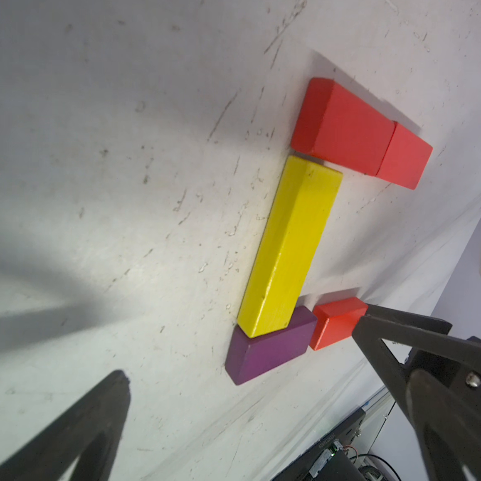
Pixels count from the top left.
Operator: With 6.6 cm more along my pointing direction, would I still be short of the orange block at (x=407, y=156)?
Robot: yes
Operator: gripper to the orange block at (x=407, y=156): go left or go right?
Robot: right
Operator: Should the arm shift up or down, in the image from its camera, to be aimed at the yellow block at (x=309, y=182)?
Robot: up
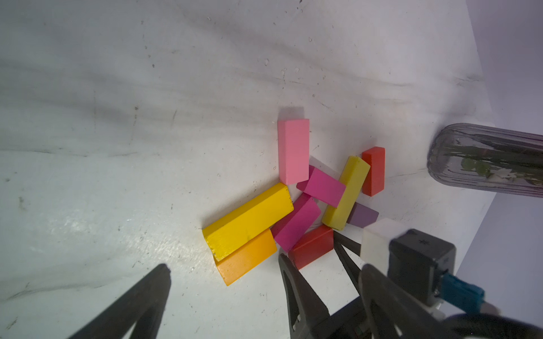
Operator: With 3.7 cm more along my pointing direction, would I still be short of the shorter orange block at (x=261, y=247)?
Robot: yes
Operator: gripper to the purple block at (x=362, y=217): go left or go right?
Robot: right
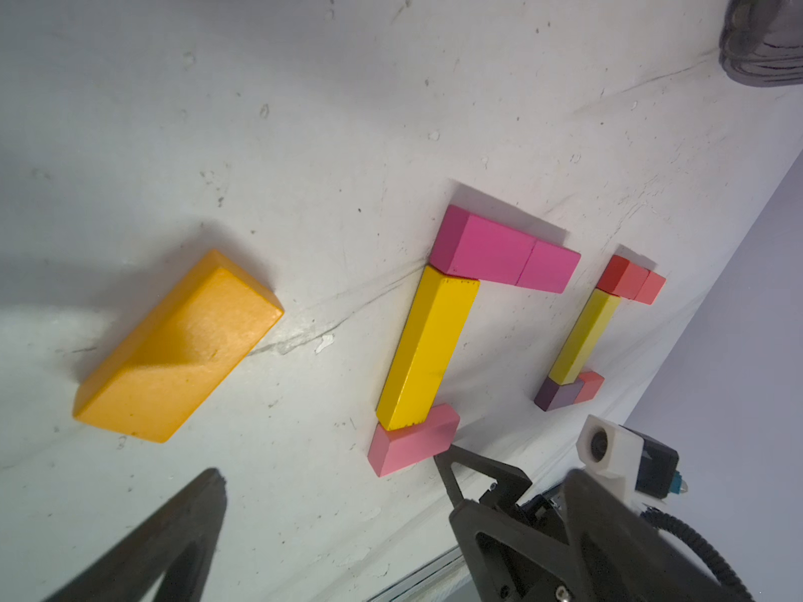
Operator: With 20 cm more along my pointing direction, would I still be short of the purple block at (x=480, y=249)?
Robot: no
Operator: gripper to the long yellow bar at (x=600, y=306): go left or go right?
Robot: right
